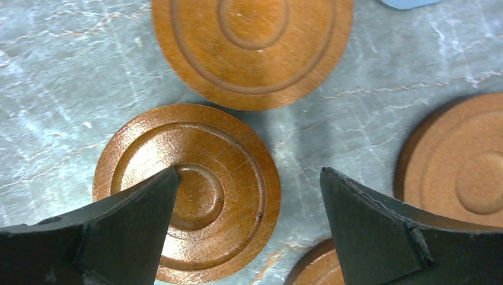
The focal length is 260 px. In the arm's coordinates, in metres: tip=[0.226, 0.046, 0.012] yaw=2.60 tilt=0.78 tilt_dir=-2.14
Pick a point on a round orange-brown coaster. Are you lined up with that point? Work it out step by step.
Round orange-brown coaster: pixel (449, 168)
Where the gripper would land if lowered vertically: (247, 171)
Error right in the picture ≈ 0.124 m
Error up in the picture ≈ 0.000 m
Picture right, in the arm's axes = (cos(yaw), sin(yaw)) = (cos(2.60), sin(2.60)) = (-0.857, 0.516)
Picture up, in the arm's axes = (-sin(yaw), cos(yaw)) = (-0.516, -0.857)
Move = error right × picture right + error up × picture up = 0.124 × (-0.857, 0.516) + 0.000 × (-0.516, -0.857) = (-0.106, 0.064) m
New position = tip + move = (0.226, 0.046) + (-0.106, 0.064) = (0.120, 0.110) m
Length of the move = √((-0.106)² + 0.064²) = 0.124 m
Lined up (within 0.02 m)? 0.124 ≥ 0.02, so no
